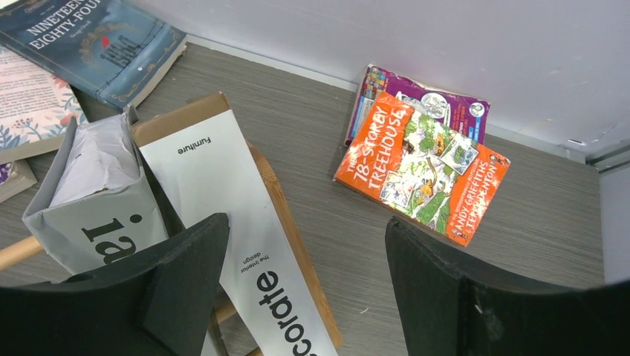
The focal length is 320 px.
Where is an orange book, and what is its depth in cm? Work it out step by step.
Pixel: (414, 165)
Edges: (357, 133), (489, 202)
Span in the image = sqrt((489 - 357)^2 + (202 - 133)^2) = 149 px
True span ≈ 19.6 cm
Distance = focal length * true span / span in the image = 320 * 19.6 / 149 = 42.1 cm
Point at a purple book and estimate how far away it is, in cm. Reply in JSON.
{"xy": [460, 111], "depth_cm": 48.0}
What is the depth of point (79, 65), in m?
0.42
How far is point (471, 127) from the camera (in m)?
0.47
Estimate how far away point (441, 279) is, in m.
0.09
